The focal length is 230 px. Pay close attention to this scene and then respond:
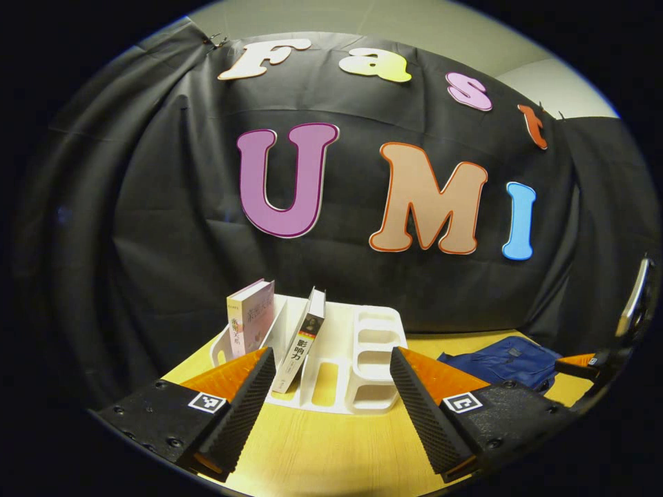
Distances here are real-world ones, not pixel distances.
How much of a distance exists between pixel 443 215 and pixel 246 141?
548 mm

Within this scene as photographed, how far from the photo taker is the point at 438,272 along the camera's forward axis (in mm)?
548

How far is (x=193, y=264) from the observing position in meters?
0.547

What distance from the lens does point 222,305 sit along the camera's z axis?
2.005ft

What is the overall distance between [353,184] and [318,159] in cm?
10.6

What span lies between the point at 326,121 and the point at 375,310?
519 millimetres

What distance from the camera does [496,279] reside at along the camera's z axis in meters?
0.551

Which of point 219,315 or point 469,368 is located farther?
point 219,315

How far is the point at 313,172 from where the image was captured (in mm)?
485

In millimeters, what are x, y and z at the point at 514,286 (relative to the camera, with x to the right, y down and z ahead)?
(620, 140, 553)

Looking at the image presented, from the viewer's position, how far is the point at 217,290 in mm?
596

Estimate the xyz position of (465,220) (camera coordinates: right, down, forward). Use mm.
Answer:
(356, -87, 507)

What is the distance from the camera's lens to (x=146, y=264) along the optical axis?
47.5cm

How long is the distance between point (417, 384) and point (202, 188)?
62.7 cm

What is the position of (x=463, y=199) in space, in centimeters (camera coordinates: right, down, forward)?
(34.3, -14.9, 49.3)

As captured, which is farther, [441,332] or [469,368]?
[441,332]

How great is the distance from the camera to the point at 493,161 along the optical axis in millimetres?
467

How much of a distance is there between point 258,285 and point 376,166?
39.8 centimetres

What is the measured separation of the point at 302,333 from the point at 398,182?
42.1 centimetres

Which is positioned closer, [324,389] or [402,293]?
[324,389]

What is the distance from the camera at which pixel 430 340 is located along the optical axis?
23.81 inches
